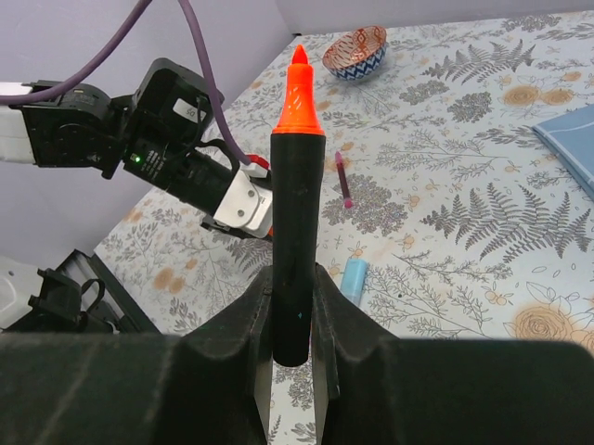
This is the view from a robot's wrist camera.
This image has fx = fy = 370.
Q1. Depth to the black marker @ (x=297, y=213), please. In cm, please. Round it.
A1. The depth is 11 centimeters.

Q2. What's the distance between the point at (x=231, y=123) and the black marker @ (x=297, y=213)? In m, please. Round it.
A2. 0.73 meters or so.

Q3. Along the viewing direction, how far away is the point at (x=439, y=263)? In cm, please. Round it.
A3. Approximately 38 centimeters.

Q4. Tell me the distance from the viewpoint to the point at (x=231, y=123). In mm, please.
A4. That's 793 millimeters.

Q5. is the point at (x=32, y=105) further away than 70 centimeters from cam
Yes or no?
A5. No.

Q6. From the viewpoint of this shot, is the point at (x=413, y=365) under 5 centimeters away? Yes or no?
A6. Yes.

